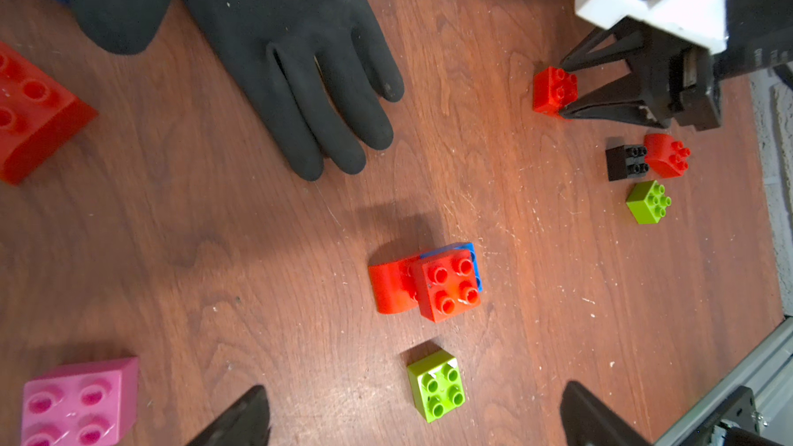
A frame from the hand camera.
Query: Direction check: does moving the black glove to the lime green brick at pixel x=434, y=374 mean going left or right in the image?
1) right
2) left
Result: 1) right
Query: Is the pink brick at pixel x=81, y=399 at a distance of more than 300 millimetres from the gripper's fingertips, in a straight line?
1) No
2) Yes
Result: 1) No
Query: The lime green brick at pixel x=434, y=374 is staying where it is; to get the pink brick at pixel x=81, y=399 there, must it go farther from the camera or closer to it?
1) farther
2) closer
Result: 1) farther
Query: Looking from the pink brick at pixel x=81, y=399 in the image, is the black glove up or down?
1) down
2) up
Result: 2) up
